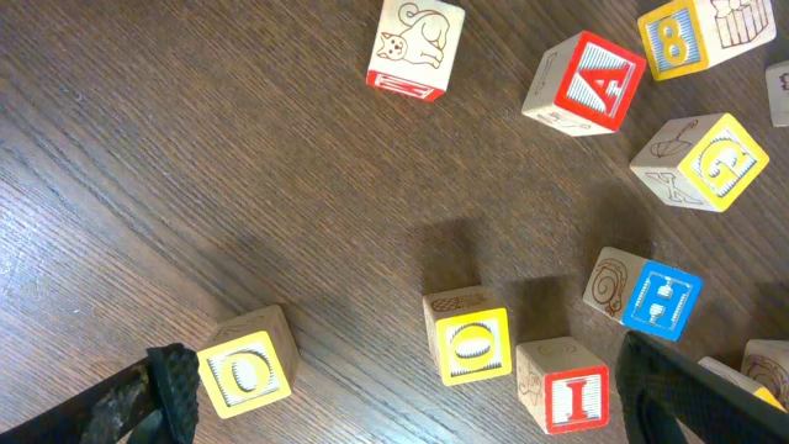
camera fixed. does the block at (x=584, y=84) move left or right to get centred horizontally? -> left
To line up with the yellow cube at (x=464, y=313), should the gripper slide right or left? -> right
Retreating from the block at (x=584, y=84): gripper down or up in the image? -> down
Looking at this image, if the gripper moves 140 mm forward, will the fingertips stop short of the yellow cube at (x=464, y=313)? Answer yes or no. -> no
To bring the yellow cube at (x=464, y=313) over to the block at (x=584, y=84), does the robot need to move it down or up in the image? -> up
